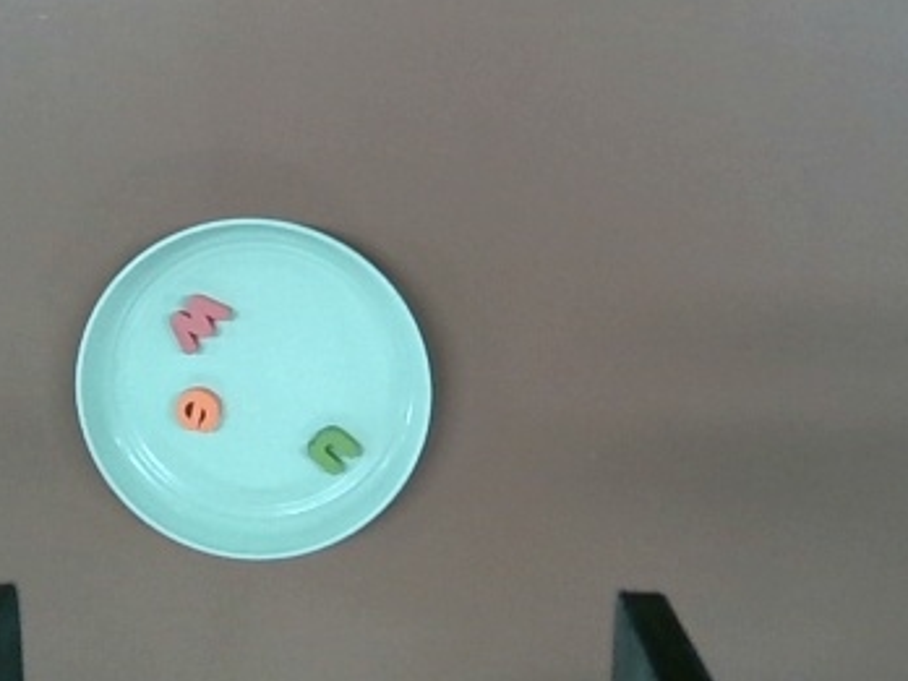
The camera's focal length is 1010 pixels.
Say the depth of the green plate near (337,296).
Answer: approximately 57.2 centimetres
